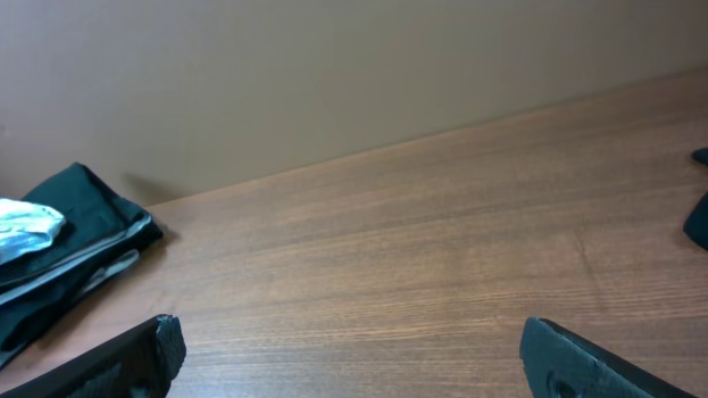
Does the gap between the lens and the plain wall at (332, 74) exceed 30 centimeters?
Yes
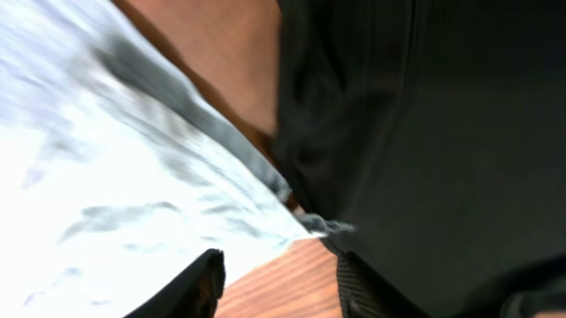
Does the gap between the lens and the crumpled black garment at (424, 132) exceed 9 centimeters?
Yes
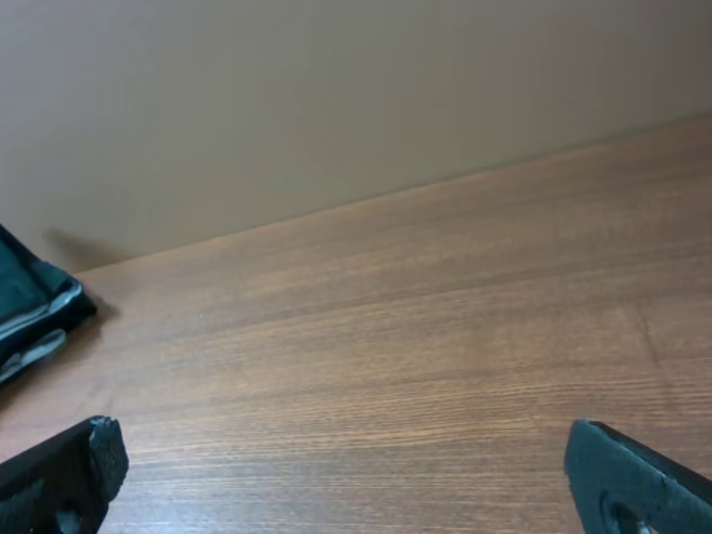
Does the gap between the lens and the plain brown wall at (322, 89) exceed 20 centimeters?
Yes
